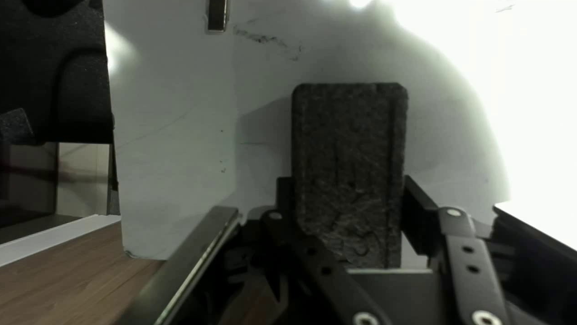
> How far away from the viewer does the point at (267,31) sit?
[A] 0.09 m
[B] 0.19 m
B
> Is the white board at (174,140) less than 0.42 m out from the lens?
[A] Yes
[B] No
A
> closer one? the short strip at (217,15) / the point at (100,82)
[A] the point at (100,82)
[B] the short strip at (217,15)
B
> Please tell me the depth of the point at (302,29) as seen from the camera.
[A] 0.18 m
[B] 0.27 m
A
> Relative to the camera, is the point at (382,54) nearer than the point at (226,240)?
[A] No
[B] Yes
A
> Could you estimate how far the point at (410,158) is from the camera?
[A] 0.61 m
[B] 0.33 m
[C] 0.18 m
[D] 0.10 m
C
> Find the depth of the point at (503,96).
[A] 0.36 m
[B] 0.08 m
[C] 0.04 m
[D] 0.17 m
D
